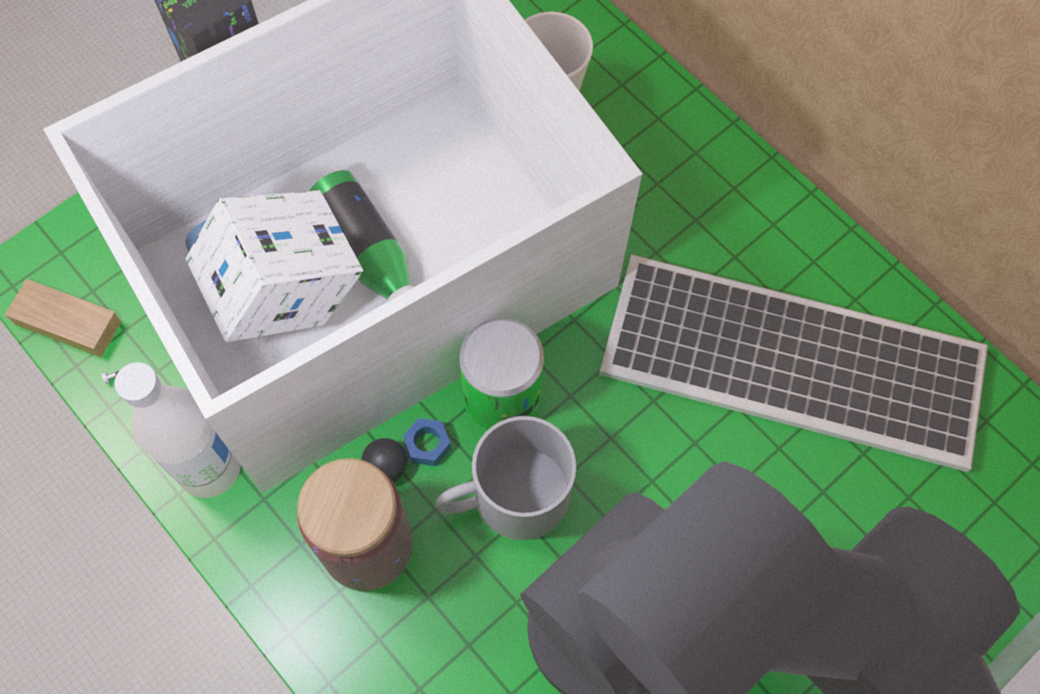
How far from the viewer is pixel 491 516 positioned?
1014 millimetres

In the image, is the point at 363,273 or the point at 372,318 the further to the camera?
the point at 363,273

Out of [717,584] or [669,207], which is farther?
[669,207]

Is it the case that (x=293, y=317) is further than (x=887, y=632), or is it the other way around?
(x=293, y=317)

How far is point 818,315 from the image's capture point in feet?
3.699

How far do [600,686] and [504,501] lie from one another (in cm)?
24.7

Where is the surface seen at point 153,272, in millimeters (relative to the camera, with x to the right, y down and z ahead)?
(-367, -74, 1152)

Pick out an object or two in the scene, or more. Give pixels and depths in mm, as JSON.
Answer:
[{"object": "box", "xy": [272, 263], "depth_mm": 973}, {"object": "mug", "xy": [517, 479], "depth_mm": 1075}]

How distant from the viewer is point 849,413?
1.090 metres

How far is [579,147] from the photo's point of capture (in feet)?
3.339

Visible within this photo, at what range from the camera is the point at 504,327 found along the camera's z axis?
1.018 m

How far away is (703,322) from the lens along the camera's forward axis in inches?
44.36

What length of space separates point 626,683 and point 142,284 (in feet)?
1.579

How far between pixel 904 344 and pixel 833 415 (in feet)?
0.349

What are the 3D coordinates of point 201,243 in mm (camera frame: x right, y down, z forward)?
(-281, -91, 1016)

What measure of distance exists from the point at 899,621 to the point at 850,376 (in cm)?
42.4

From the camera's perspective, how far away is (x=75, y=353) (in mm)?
1121

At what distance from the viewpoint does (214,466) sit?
1011 mm
